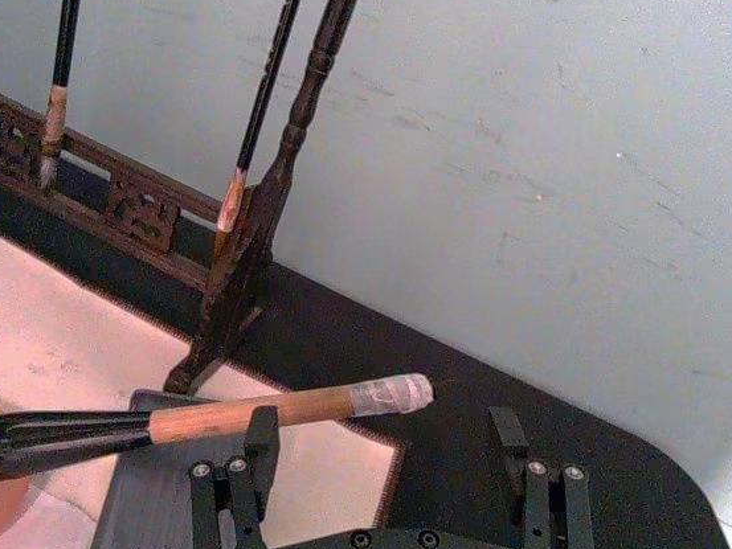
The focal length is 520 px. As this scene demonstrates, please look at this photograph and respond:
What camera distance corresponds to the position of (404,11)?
38.9 centimetres

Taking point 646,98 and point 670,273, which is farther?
point 670,273

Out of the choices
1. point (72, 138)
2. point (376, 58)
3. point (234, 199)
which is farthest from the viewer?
point (376, 58)

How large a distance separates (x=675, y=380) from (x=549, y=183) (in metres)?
0.202

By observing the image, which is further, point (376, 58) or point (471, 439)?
point (376, 58)

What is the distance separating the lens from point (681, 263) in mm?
406

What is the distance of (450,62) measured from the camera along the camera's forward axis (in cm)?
39.5

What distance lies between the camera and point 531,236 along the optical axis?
42.9 cm

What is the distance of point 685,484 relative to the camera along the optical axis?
404mm

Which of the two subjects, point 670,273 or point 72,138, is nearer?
point 72,138

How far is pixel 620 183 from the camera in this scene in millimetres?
395

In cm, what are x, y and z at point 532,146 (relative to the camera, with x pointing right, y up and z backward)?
(12.9, 10.0, -40.2)

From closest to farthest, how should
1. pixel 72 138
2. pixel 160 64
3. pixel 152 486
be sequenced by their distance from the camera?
pixel 152 486 → pixel 72 138 → pixel 160 64

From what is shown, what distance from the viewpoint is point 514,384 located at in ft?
1.499

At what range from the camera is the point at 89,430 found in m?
0.197

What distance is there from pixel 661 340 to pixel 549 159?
179 millimetres

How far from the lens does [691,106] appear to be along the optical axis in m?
0.362

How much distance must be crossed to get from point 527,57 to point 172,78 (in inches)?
12.00

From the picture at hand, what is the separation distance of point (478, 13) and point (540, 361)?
0.968 feet

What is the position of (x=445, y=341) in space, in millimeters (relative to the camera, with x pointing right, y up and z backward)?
(74, -63, -488)

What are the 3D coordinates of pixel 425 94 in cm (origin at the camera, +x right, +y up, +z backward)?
(4.7, 14.3, -40.9)

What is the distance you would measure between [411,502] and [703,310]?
28.3 centimetres

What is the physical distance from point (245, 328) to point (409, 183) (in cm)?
18.3
